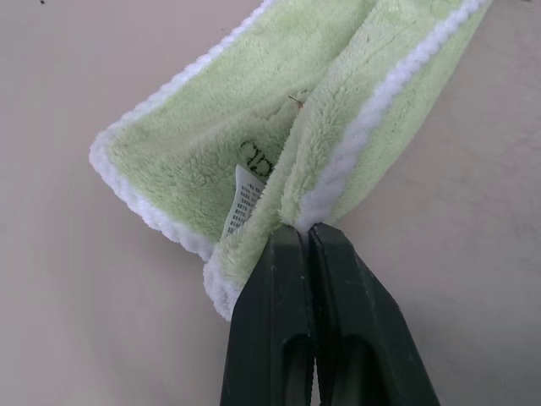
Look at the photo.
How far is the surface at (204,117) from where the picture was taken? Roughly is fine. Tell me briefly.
0.14 m.
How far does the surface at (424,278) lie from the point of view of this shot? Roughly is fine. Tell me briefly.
Somewhere near 0.12 m.
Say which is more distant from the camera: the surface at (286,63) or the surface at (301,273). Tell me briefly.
Looks like the surface at (286,63).
